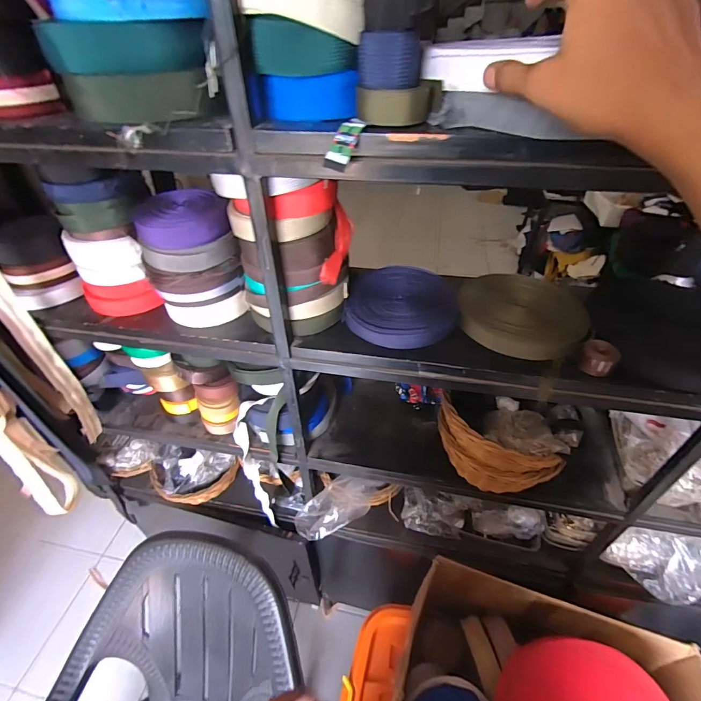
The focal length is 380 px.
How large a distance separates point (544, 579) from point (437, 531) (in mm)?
236

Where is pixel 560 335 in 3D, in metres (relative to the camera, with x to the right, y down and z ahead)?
(0.276, -0.020, 0.499)

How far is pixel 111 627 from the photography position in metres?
0.845

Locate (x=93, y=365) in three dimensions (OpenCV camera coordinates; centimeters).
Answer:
(-52.6, 3.0, 78.0)

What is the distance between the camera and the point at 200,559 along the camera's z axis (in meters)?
0.825

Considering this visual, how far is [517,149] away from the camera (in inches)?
12.61

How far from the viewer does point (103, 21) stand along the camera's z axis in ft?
1.095

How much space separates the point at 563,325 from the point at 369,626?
85.5cm

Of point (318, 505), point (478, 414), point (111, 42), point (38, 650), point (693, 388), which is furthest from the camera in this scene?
point (38, 650)

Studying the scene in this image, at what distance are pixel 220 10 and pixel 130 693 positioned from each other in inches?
57.47

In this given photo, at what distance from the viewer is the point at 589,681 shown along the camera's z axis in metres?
0.591

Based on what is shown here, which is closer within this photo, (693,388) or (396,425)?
(693,388)

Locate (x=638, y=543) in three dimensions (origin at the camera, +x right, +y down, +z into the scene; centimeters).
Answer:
(56.3, 37.7, 74.4)

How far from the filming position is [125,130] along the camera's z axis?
0.369m

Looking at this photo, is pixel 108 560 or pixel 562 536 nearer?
pixel 562 536

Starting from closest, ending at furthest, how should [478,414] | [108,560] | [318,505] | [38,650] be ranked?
[478,414] → [318,505] → [38,650] → [108,560]

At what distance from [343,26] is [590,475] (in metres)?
0.752

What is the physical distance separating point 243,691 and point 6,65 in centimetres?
115.5

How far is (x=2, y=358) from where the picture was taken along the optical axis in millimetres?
631

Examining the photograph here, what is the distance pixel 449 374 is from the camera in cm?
50.5

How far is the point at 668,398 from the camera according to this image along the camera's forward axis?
465 mm

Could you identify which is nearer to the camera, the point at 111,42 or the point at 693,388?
the point at 111,42

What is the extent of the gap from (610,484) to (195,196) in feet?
2.639
